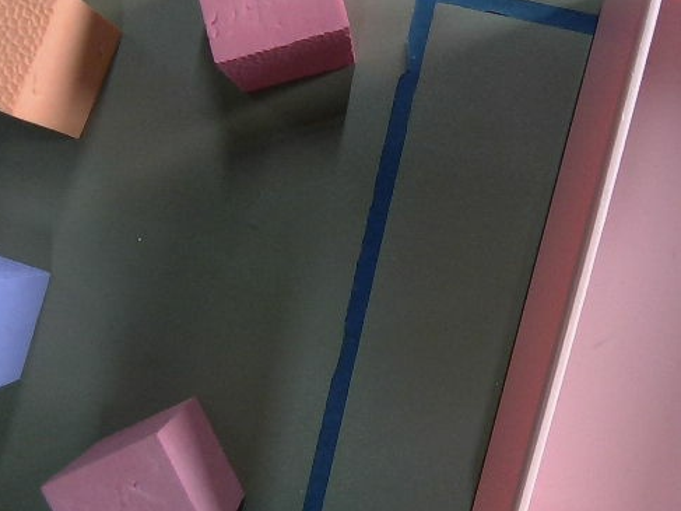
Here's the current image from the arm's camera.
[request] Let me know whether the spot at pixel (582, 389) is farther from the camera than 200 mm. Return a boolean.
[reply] True
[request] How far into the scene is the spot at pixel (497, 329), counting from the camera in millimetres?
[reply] Roughly 333 mm
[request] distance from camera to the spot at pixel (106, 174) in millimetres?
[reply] Roughly 345 mm
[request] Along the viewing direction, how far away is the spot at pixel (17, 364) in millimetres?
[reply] Roughly 345 mm
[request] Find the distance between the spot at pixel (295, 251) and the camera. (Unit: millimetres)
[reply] Roughly 339 mm
